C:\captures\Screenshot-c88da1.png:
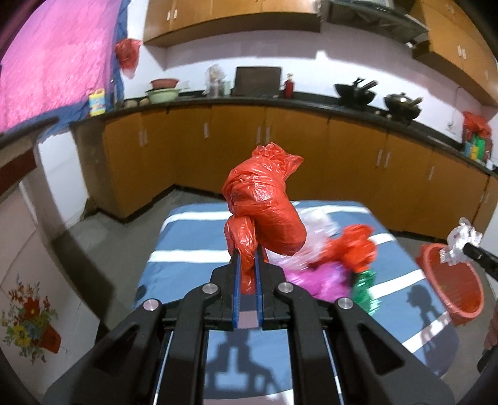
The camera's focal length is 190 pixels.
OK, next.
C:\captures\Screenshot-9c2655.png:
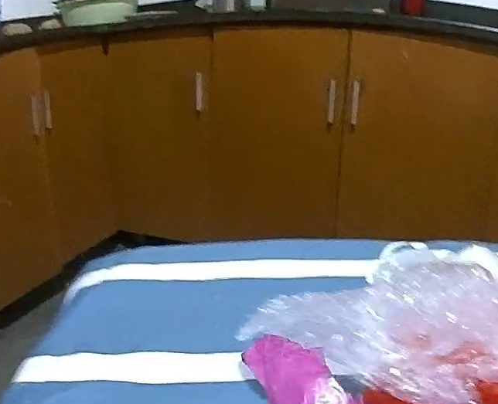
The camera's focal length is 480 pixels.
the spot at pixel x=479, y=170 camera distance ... 104.6 cm
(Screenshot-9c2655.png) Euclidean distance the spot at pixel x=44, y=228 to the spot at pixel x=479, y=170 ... 118.8 cm
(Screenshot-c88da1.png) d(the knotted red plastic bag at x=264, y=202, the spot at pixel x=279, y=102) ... 108.2 cm
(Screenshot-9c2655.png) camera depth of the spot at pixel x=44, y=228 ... 132.6 cm
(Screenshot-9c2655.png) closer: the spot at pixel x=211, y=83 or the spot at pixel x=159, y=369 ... The spot at pixel x=159, y=369
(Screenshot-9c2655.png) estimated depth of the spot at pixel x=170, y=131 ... 140.5 cm
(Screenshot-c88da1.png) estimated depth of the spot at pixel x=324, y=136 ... 102.0 cm
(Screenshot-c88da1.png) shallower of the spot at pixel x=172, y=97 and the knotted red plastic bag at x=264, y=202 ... The knotted red plastic bag at x=264, y=202
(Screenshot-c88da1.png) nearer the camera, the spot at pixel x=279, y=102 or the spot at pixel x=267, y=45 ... The spot at pixel x=279, y=102
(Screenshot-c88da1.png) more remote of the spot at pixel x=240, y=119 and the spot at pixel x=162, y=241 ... The spot at pixel x=240, y=119
